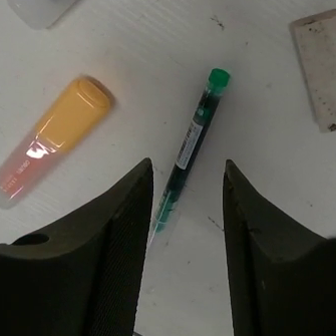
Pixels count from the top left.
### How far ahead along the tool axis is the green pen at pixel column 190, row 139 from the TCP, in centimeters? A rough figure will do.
4

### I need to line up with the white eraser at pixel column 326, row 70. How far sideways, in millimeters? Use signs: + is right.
+60

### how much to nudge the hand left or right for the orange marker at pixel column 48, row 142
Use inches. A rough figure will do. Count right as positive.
-3

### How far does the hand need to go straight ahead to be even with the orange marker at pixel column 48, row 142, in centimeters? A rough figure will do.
4

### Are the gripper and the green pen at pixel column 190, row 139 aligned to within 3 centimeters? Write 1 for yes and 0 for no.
0

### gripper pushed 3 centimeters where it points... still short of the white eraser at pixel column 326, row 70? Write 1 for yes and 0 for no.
1

